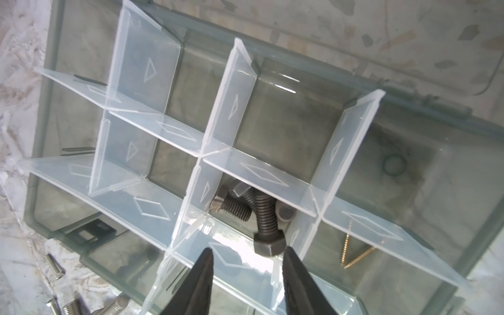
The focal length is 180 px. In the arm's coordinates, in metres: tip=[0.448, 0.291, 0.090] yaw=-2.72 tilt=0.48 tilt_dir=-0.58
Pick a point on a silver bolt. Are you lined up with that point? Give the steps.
Silver bolt: pixel (53, 265)
Where the gripper would land: (261, 221)
Gap right in the picture ≈ -0.282 m
Gap up in the picture ≈ -0.093 m
Picture right, in the arm's axes = (cos(yaw), sin(yaw)) = (cos(-2.72), sin(-2.72)) = (-0.912, -0.409)
Picture up, in the arm's axes = (-sin(yaw), cos(yaw)) = (0.409, -0.912)
Move = gap right · picture right + gap up · picture up = -0.282 · (-0.912, -0.409) + (-0.093) · (0.409, -0.912) = (0.219, 0.200) m
Target = tip + move = (0.448, 0.291) + (0.219, 0.200) = (0.667, 0.491) m
Distance to move = √(0.219² + 0.200²) = 0.297 m
Lined up (within 0.02 m)? 0.297 ≥ 0.02, so no
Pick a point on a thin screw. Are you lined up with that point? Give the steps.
Thin screw: pixel (354, 261)
Where the gripper would land: (261, 221)
Gap right in the picture ≈ 0.071 m
Gap up in the picture ≈ -0.032 m
Picture right, in the arm's axes = (cos(yaw), sin(yaw)) = (cos(-2.72), sin(-2.72)) = (-0.912, -0.409)
Picture up, in the arm's axes = (-sin(yaw), cos(yaw)) = (0.409, -0.912)
Move = gap right · picture right + gap up · picture up = 0.071 · (-0.912, -0.409) + (-0.032) · (0.409, -0.912) = (-0.078, 0.000) m
Target = tip + move = (0.448, 0.291) + (-0.078, 0.000) = (0.370, 0.291) m
Distance to move = √((-0.078)² + 0.000²) = 0.078 m
Lined up (within 0.02 m)? 0.078 ≥ 0.02, so no
